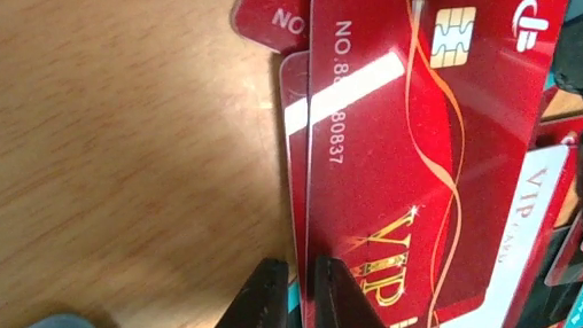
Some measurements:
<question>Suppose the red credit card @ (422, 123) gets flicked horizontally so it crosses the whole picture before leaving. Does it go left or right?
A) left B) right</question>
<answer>A</answer>
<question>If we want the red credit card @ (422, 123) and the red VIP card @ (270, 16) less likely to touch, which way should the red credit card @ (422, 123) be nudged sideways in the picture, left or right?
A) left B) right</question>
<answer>B</answer>
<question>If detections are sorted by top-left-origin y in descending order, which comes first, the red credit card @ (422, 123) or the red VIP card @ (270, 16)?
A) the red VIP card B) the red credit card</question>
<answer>B</answer>
